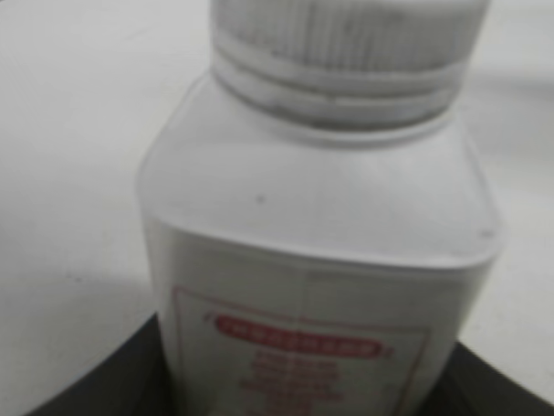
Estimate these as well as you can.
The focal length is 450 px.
The range from the camera to the surface at <46, 291> is 7 in.
The straight-line distance between the surface at <500, 28> and the surface at <46, 291> is 18 in.
The distance from the camera to the surface at <192, 11> exceeds that to the surface at <552, 266> by 9 in.
The offset in depth of the surface at <498, 80> relative to the surface at <511, 342> is 7 in.
The surface at <500, 28> is at a depth of 17 in.
From the viewpoint of this photo, the surface at <38, 146> is 10 in away.
The surface at <511, 342> and the surface at <192, 11> are 16 in apart.
